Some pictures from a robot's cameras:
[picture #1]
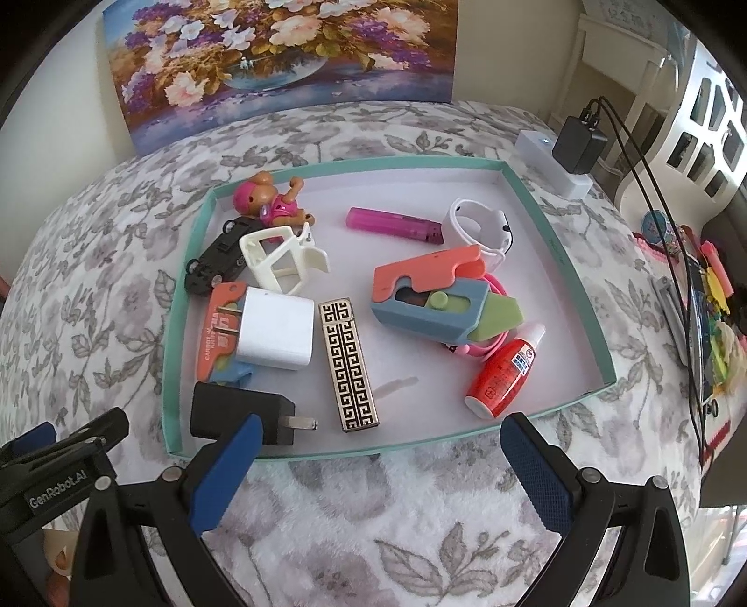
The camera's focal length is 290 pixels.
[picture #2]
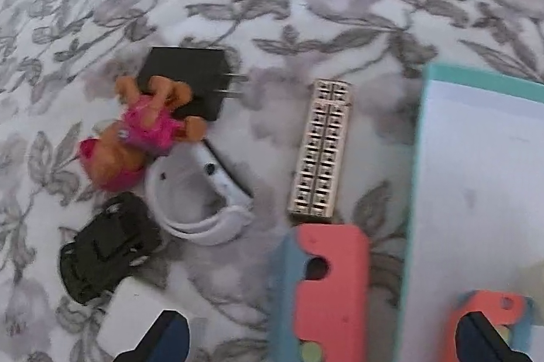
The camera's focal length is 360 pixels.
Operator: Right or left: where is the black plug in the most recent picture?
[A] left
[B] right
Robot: [A]
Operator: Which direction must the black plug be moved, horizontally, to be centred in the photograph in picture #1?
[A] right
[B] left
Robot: [B]
